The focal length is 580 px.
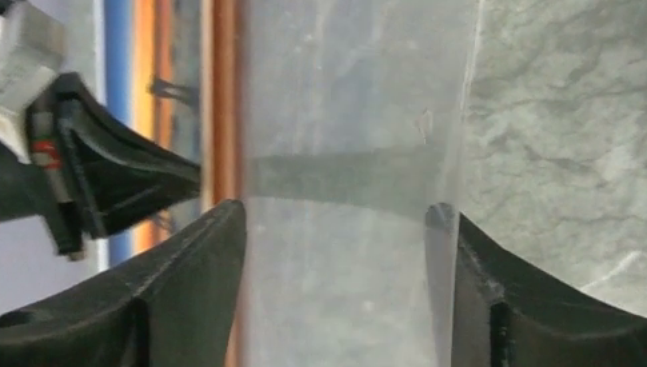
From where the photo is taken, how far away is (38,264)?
803 mm

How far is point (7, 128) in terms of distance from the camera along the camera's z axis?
1.001 ft

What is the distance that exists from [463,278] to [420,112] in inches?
6.30

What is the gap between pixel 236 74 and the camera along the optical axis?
1.261 feet

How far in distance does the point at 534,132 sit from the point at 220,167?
9.70 inches

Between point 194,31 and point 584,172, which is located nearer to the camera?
point 584,172

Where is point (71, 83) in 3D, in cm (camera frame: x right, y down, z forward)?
(-15.0, -6.0, 34.9)

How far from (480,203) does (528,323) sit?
16.4cm

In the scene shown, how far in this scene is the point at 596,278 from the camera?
19.2 centimetres

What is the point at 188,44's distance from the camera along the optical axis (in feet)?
1.466

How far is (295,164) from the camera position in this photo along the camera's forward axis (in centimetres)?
34.1

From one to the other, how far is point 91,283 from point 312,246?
0.242 m

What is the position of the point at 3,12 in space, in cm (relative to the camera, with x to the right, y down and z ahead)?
(-16.2, -8.7, 29.5)

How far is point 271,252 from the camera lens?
376mm

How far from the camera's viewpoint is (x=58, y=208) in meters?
0.346

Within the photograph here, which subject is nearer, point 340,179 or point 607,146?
point 607,146

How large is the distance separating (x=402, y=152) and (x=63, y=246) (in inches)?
8.64

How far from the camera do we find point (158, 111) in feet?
1.685

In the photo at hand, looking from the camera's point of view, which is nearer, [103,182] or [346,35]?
[346,35]

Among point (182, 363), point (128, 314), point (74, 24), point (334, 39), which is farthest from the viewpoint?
point (74, 24)

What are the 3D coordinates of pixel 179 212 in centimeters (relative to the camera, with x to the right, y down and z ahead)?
(-11.9, 2.3, 49.2)

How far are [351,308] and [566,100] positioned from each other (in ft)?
0.541

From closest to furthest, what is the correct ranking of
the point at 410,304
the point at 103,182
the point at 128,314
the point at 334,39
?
the point at 128,314 < the point at 410,304 < the point at 334,39 < the point at 103,182
